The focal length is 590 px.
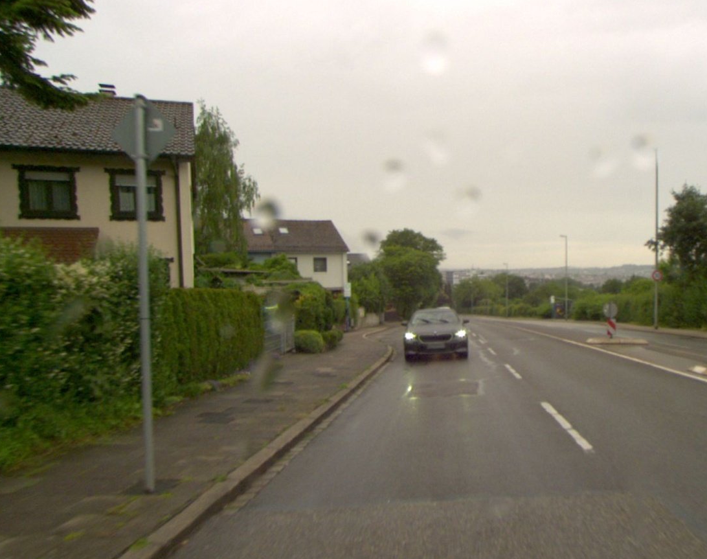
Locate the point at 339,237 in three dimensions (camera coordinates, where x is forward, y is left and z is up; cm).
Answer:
(5346, 68, 361)

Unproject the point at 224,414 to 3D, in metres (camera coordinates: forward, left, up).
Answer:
(9.19, 1.83, -2.05)

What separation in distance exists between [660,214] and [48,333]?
3210 cm

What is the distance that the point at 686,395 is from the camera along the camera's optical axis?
9099mm

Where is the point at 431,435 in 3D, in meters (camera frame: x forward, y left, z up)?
(7.49, -1.06, -2.03)

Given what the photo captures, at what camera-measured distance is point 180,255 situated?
19820 millimetres

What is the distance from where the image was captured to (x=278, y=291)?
21.7 m

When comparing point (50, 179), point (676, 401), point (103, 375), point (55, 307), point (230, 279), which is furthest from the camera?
point (230, 279)

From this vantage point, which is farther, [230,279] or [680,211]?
[680,211]

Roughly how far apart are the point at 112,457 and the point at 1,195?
584 inches

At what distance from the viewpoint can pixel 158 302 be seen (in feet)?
29.2

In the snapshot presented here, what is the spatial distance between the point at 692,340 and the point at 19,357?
81.6 feet

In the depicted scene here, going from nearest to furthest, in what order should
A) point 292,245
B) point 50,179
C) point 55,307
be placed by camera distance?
point 55,307
point 50,179
point 292,245

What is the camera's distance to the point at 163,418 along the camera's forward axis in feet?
28.8

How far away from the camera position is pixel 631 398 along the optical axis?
913 centimetres

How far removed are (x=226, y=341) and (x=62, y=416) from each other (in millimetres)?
4983

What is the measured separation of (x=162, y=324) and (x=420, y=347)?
28.1ft

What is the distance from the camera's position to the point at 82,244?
1876 centimetres

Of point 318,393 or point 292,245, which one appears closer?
point 318,393

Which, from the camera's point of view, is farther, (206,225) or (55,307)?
(206,225)

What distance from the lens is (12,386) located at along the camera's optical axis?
20.4 ft

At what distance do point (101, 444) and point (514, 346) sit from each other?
1691 cm

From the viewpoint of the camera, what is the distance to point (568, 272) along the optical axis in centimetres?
6829
